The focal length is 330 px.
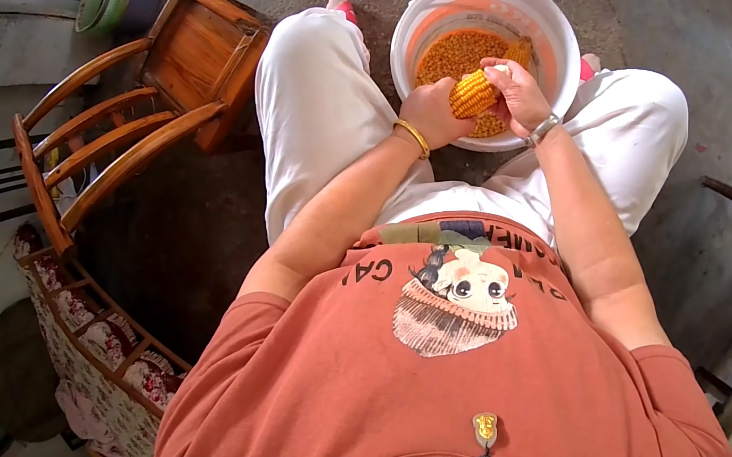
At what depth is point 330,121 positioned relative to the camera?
378mm

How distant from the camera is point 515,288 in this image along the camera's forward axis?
229 mm

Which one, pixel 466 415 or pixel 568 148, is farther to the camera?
pixel 568 148

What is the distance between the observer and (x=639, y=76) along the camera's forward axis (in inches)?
11.73

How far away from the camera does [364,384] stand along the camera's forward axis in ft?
0.606

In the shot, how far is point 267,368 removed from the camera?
0.679 feet

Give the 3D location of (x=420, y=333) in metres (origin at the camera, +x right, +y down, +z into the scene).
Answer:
(0.036, 0.071, 0.212)

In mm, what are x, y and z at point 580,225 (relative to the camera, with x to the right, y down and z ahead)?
(242, -4, 315)

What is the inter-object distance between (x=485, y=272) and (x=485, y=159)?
0.659 metres

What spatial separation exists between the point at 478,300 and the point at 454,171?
0.649 metres

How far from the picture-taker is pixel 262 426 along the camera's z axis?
16.8 cm

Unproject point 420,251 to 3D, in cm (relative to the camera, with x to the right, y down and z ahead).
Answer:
(4.8, 2.0, 28.9)

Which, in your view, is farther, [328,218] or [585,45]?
[585,45]

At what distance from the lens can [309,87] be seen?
1.185 feet

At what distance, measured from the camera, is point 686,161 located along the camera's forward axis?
661 millimetres

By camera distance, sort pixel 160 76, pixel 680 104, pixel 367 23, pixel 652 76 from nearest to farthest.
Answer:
pixel 680 104, pixel 652 76, pixel 160 76, pixel 367 23

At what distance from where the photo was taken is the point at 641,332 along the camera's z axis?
21.5cm

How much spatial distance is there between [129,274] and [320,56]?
1.469m

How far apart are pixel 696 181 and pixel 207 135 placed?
4.681 feet

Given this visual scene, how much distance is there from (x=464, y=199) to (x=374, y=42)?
61.5 centimetres

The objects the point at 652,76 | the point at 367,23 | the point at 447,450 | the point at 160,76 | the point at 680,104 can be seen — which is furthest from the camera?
the point at 367,23

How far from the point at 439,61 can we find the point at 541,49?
0.816 feet

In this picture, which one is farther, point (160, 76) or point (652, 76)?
point (160, 76)
